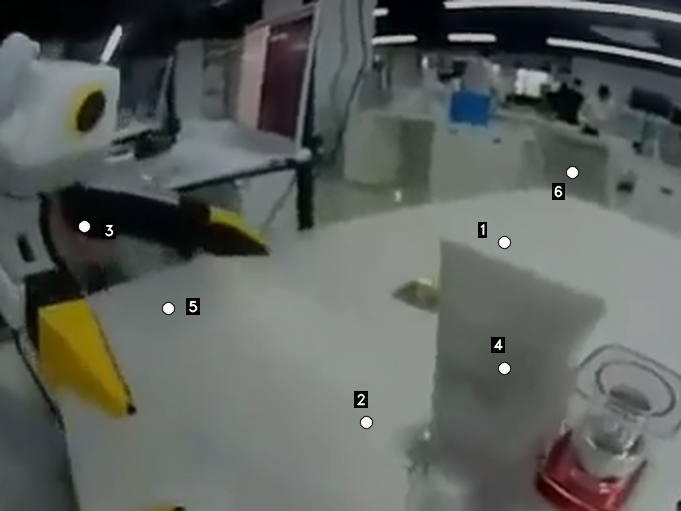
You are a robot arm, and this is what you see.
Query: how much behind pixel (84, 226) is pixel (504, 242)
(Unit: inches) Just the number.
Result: 18.4
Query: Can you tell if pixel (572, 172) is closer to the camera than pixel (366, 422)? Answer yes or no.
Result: No.
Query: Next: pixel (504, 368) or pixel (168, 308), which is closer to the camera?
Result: pixel (504, 368)
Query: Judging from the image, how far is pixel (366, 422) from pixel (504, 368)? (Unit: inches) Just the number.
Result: 8.1
